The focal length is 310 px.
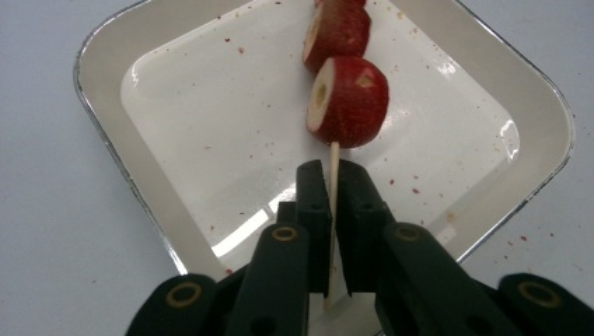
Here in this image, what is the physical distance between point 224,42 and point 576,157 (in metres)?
0.162

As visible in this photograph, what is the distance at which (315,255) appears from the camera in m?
0.075

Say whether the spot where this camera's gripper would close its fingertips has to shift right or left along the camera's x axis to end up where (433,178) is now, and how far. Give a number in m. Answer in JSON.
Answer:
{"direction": "right", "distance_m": 0.044}

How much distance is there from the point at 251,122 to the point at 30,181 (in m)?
0.087

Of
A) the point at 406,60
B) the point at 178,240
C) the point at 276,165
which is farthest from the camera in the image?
the point at 406,60

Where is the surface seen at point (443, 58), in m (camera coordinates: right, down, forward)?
(0.068, -0.052, 0.141)

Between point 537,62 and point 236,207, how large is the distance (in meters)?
0.159

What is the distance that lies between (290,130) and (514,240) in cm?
9.7

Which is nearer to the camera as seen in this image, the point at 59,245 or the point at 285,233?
the point at 285,233

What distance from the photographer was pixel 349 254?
0.077 meters

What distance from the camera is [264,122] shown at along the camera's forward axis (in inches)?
4.90

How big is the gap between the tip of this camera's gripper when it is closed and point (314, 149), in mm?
17

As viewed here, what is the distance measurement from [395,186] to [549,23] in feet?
0.427

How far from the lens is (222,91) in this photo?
129 mm

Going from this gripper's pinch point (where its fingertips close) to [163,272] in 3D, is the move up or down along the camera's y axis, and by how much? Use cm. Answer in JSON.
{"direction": "down", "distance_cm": 2.9}

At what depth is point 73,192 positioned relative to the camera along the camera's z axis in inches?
4.51

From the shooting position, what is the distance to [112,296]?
0.103 metres

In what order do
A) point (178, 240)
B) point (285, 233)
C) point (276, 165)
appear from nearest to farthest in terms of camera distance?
point (285, 233)
point (178, 240)
point (276, 165)

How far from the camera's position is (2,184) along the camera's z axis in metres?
0.114

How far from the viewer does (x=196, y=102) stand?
12.7 cm

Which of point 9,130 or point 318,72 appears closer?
point 318,72

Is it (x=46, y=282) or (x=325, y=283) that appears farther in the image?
(x=46, y=282)

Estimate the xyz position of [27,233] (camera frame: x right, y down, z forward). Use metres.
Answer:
(-0.097, 0.023, 0.109)

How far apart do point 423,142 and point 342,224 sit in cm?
6.4

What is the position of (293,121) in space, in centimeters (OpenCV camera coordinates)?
(-0.2, -1.9, 12.5)

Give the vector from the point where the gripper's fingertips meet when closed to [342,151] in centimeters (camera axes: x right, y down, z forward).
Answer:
(0.8, -1.4, 0.8)

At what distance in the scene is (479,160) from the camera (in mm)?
124
